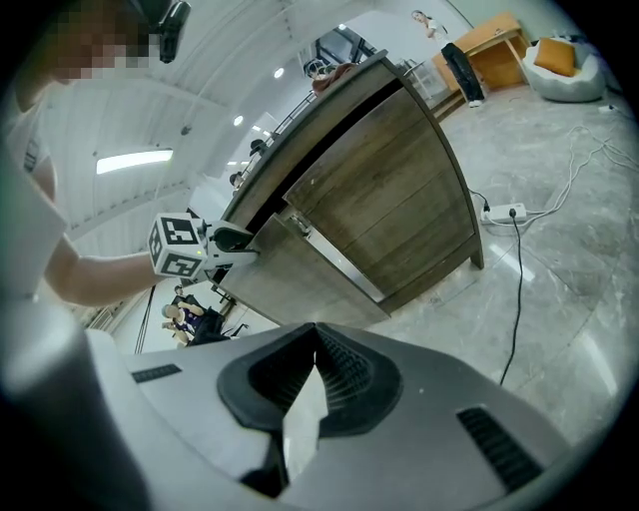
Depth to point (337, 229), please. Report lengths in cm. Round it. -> 36 cm or so.
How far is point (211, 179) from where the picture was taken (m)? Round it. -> Estimated at 2.94 m.
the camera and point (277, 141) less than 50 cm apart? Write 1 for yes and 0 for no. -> 1
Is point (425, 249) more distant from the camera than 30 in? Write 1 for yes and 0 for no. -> 0
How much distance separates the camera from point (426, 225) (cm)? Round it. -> Close to 35 cm.
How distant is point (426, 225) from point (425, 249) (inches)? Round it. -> Straight line: 3 in.
